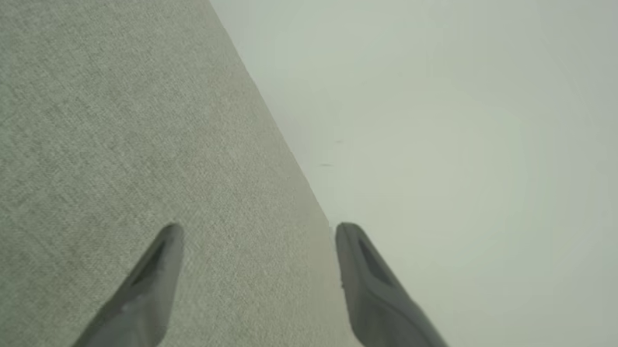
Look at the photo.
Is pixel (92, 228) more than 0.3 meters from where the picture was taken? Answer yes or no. No
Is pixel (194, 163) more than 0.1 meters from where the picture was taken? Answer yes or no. Yes
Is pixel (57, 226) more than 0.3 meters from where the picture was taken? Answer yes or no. No
